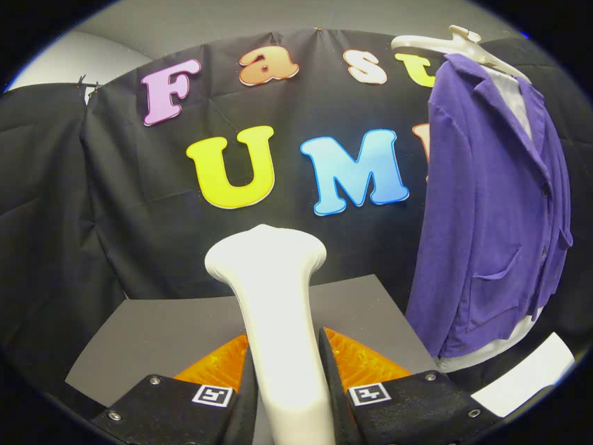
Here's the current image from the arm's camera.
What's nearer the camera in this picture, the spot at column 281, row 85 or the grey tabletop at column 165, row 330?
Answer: The grey tabletop at column 165, row 330.
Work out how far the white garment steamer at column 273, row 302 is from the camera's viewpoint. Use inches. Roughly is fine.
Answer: 5 inches.
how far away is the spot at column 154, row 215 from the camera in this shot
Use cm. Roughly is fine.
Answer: 71 centimeters.
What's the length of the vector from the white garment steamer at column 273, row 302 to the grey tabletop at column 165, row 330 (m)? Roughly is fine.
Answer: 0.29 meters.
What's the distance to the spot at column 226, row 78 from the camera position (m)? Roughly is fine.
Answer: 0.65 meters.
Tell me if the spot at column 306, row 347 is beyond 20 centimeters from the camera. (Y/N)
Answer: N.
